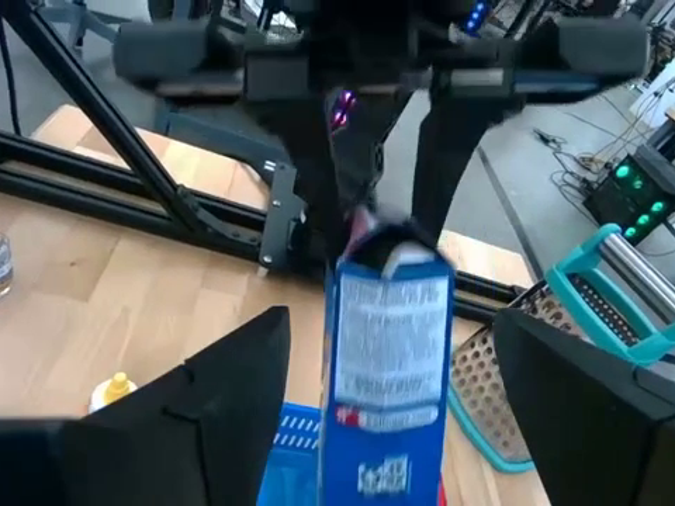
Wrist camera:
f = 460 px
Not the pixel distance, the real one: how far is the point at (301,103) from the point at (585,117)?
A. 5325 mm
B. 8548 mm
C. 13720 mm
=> A
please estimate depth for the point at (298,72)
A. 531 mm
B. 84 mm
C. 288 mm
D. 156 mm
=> D
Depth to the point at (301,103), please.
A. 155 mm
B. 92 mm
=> A
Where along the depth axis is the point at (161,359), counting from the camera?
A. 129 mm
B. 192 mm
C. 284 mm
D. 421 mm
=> D
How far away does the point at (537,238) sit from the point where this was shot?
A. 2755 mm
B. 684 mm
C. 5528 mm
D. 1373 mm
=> A
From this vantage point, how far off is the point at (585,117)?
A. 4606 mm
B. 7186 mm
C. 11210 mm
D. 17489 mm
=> A
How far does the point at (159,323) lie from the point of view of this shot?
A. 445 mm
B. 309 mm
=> A
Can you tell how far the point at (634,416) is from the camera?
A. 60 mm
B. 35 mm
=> A
